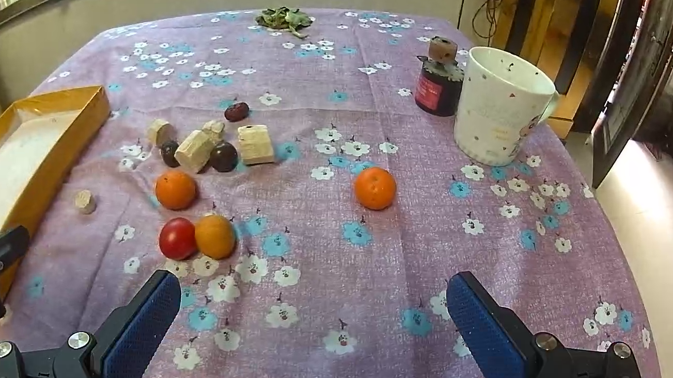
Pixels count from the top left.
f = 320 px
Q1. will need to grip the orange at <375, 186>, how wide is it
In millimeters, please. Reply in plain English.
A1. The real-world width of the orange at <375, 186> is close to 34 millimeters.

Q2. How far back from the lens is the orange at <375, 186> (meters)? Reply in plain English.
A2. The estimated depth of the orange at <375, 186> from the camera is 0.249 meters.

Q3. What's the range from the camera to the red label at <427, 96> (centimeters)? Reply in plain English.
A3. In camera coordinates, the red label at <427, 96> has a depth of 35.8 centimeters.

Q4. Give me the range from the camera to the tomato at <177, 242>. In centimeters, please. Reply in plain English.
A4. Along the camera's viewing axis, the tomato at <177, 242> is 21.3 centimeters out.

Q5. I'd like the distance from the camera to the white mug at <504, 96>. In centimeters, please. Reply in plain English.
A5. The white mug at <504, 96> is at a depth of 24.1 centimeters.

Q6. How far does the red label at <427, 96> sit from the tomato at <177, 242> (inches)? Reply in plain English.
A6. A string stretched from the tomato at <177, 242> to the red label at <427, 96> would measure 12.4 inches.

